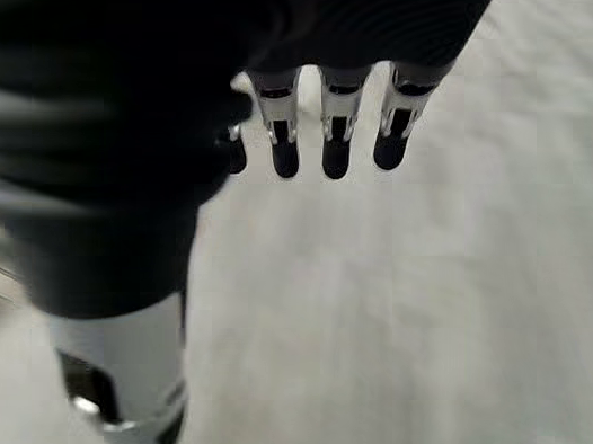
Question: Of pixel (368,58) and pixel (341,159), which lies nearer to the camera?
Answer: pixel (368,58)

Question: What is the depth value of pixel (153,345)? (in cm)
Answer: 8.1cm

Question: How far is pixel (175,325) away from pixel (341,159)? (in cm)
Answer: 15.6cm

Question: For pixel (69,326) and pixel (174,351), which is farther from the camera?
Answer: pixel (174,351)

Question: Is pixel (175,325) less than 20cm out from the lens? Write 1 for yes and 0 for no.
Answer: 1

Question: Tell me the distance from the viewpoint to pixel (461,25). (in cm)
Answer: 8.6cm

